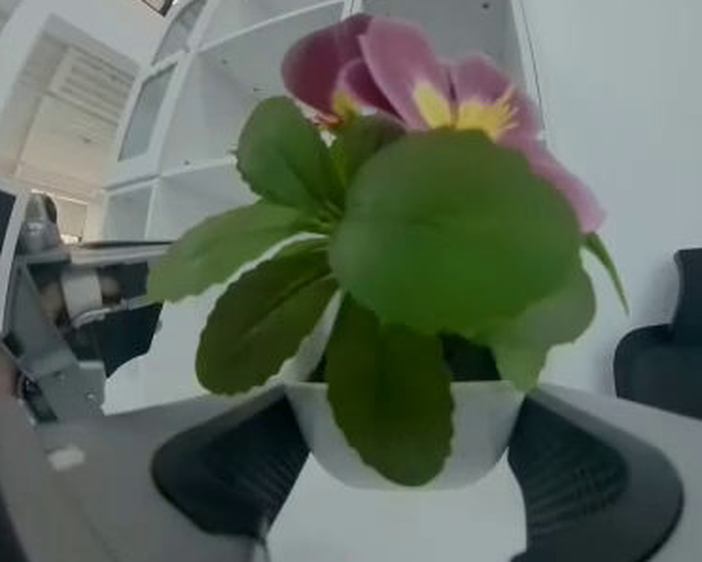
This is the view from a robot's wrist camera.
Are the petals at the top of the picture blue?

No, they are pinkish purple with yellow centres.

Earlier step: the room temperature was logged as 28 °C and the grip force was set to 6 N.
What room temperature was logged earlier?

The room temperature was logged as 28 °C.

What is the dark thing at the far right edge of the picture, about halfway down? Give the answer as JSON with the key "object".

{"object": "part of a black chair"}

quick check: pixel (655, 178) or pixel (318, 175) closer to cam? Tell me briefly.

That would be pixel (318, 175).

How far does pixel (477, 368) lie from the point of view of this shot (meters)? Tell me briefly.

Somewhere near 0.068 m.

depth of the small white pot @ (485, 430)
[meters] Tell me briefly.

Somewhere near 0.067 m.

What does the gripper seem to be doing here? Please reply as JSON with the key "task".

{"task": "holding or moving a potted plant"}

